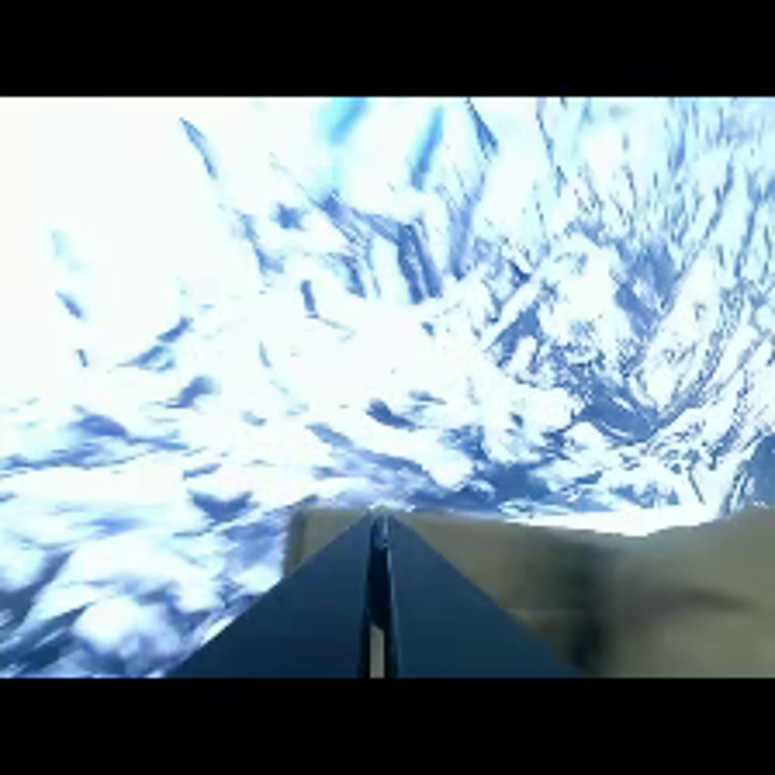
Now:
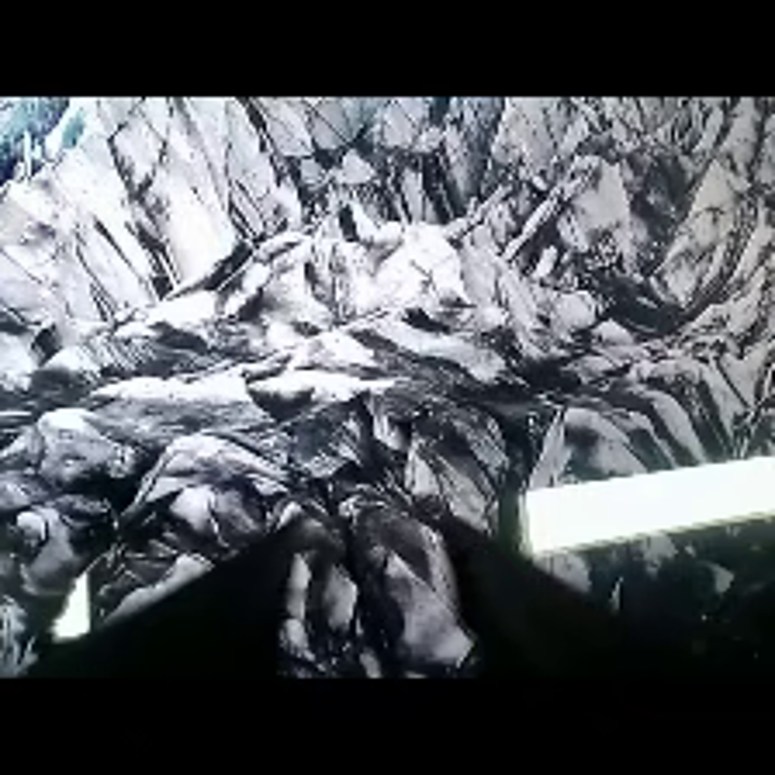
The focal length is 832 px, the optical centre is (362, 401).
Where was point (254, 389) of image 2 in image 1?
[189, 487]
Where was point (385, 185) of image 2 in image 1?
[356, 256]
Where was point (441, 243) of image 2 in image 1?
[412, 327]
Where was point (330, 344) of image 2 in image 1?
[279, 437]
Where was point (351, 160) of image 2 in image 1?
[319, 225]
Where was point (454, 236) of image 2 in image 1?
[427, 320]
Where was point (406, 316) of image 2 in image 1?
[368, 409]
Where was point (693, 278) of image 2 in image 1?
[673, 379]
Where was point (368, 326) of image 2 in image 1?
[323, 419]
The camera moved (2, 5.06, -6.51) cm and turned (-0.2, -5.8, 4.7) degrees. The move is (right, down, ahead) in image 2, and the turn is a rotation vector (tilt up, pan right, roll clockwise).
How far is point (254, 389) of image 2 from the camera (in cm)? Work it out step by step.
Match in image 1: (189, 487)
Lens distortion: small
With the camera's turn undone = (189, 487) rotated by (0.2, 5.8, -4.7) degrees = (283, 493)
Shift in y = 493 - 389 = 104 px
Pixels from centre = 493 - 401 = 92 px
Depth = (focal length * move down - pixels from centre * move ahead) / shift = (832 * 5.06 - 92 * (-6.51)) / 104 = (4209.92 - (-598.92)) / 104 = 4808.84 / 104 = 46.2 cm
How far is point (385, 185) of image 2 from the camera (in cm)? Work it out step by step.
Match in image 1: (356, 256)
Lens distortion: small
With the camera's turn undone = (356, 256) rotated by (0.2, 5.8, -4.7) degrees = (428, 250)
Shift in y = 250 - 185 = 65 px
Pixels from centre = 250 - 401 = -151 px
Depth = (focal length * move down - pixels from centre * move ahead) / shift = (832 * 5.06 - (-151) * (-6.51)) / 65 = (4209.92 - 983.01) / 65 = 3226.91 / 65 = 49.6 cm
